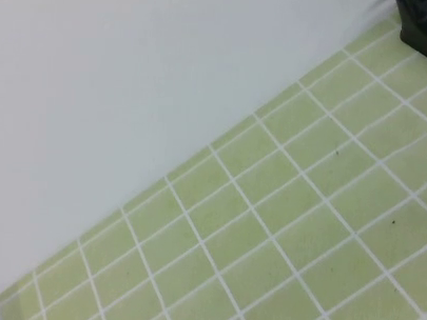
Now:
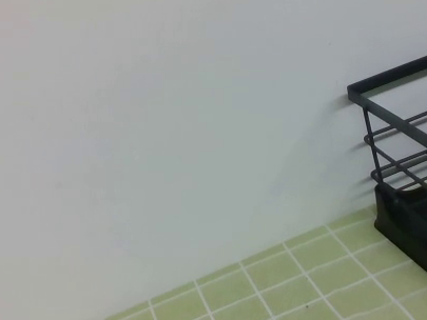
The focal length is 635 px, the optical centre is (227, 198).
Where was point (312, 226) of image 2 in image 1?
[328, 55]
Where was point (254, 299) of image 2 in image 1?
[278, 155]
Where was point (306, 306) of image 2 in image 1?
[336, 153]
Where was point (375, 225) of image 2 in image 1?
[402, 37]
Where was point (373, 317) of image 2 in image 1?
[414, 151]
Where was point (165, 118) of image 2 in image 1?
out of view
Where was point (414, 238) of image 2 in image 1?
out of view
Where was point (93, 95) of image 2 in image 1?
out of view
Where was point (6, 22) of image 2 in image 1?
out of view
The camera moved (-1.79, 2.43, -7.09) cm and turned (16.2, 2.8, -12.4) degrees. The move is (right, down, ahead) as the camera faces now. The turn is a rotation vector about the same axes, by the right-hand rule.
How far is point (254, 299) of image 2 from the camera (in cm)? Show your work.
Same point in image 1: (278, 155)
Lens distortion: small
With the camera's turn undone = (278, 155) rotated by (-16.2, -2.8, 12.4) degrees = (236, 344)
Disparity in y = 344 - 299 = 45 px
Pixels from centre = 344 - 198 = 146 px
Depth = (focal length · move down - pixels from centre · move ahead) / disparity = (635 · 2.43 - 146 · (-7.09)) / 45 = (1543.05 - (-1035.14)) / 45 = 2578.19 / 45 = 57.3 cm
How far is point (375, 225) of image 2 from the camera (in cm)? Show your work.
Same point in image 1: (402, 37)
Lens distortion: small
With the camera's turn undone = (402, 37) rotated by (-16.2, -2.8, 12.4) degrees = (376, 256)
Disparity in y = 256 - 225 = 31 px
Pixels from centre = 256 - 198 = 58 px
Depth = (focal length · move down - pixels from centre · move ahead) / disparity = (635 · 2.43 - 58 · (-7.09)) / 31 = (1543.05 - (-411.22)) / 31 = 1954.27 / 31 = 63.0 cm
